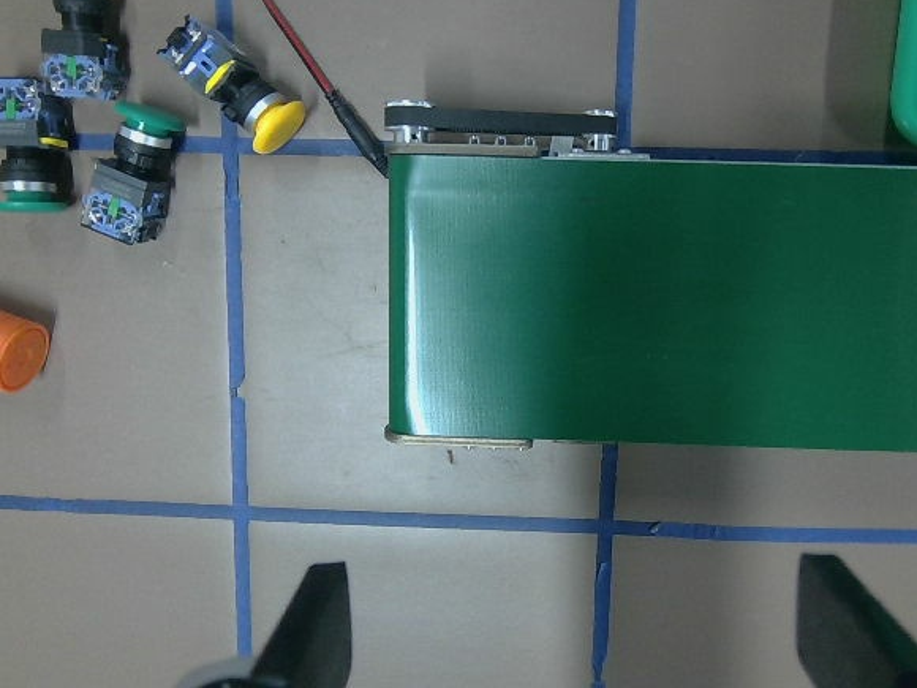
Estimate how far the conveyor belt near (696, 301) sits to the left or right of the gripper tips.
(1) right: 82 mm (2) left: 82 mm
(1) right: 82 mm
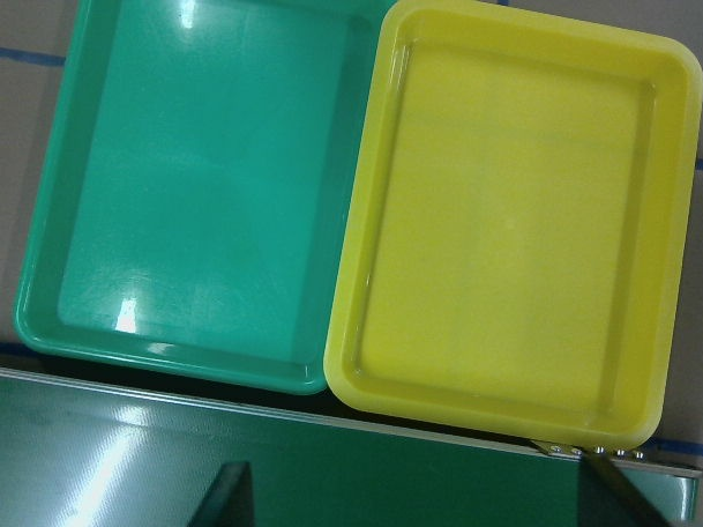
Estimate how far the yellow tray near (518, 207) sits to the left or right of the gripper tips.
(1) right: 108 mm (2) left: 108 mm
(1) right: 108 mm
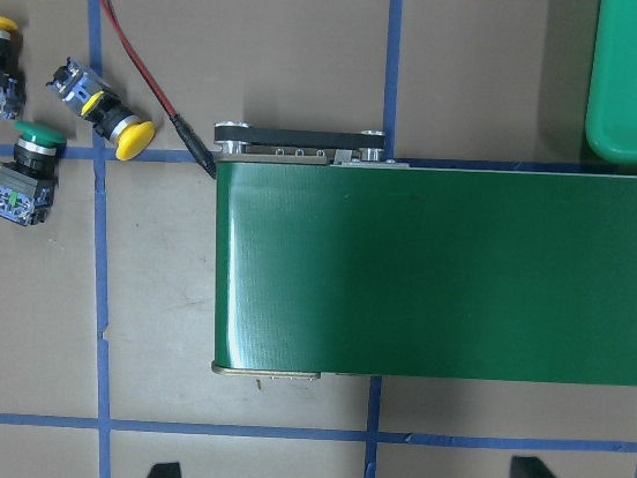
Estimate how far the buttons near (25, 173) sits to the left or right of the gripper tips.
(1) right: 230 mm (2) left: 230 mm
(2) left: 230 mm
